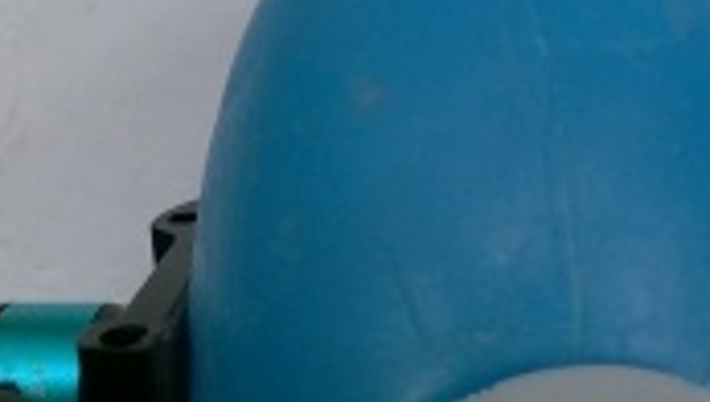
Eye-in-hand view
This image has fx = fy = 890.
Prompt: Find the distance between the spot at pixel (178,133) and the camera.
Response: 222 millimetres

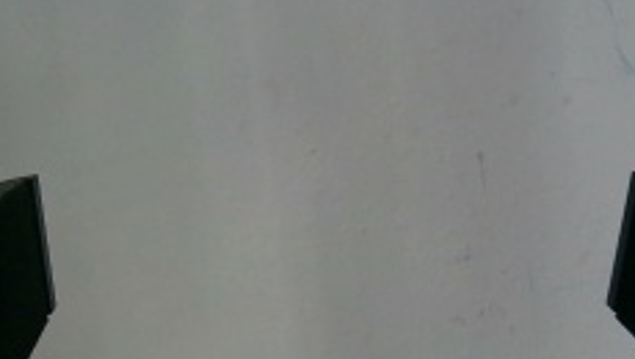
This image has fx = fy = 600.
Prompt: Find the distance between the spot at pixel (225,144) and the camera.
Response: 251 millimetres

